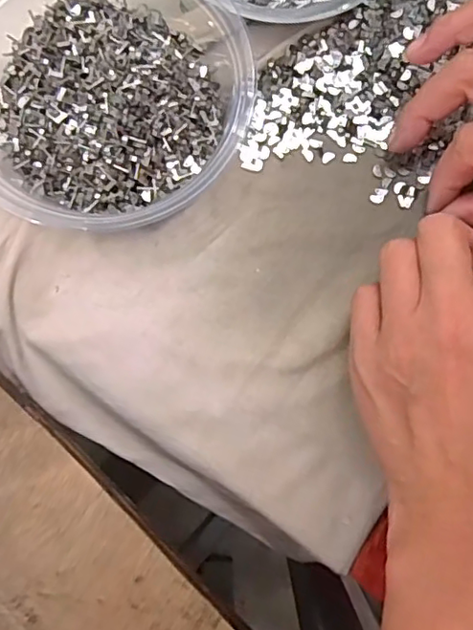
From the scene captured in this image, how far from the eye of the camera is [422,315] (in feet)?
0.677

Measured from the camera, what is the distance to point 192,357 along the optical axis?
10.58 inches

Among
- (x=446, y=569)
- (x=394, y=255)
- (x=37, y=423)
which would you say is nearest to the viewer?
(x=446, y=569)

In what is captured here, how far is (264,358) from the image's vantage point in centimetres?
26.7

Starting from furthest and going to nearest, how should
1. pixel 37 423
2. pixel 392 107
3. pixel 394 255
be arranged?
pixel 392 107 > pixel 37 423 > pixel 394 255

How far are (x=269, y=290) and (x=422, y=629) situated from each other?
0.461ft

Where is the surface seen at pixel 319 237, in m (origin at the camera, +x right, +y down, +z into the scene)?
(0.040, -0.037, 0.272)

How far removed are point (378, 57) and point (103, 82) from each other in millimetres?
135

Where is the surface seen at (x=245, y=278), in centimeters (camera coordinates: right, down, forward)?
(0.4, -1.8, 27.2)

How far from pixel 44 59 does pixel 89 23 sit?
2.7 cm

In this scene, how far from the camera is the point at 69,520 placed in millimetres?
241

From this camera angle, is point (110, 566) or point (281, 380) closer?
point (110, 566)

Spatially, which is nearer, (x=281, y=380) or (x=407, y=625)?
(x=407, y=625)

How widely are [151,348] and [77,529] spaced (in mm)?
78

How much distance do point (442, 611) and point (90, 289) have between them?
0.623 feet

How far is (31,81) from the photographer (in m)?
0.257

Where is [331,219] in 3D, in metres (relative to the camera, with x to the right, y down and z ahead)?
(0.046, -0.046, 0.272)

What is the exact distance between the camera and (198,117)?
25.6 centimetres

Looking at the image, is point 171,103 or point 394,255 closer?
point 394,255

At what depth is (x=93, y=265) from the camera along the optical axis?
0.913 feet

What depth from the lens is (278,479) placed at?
269 millimetres

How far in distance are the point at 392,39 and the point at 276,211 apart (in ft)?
0.344

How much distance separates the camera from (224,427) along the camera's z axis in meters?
0.270
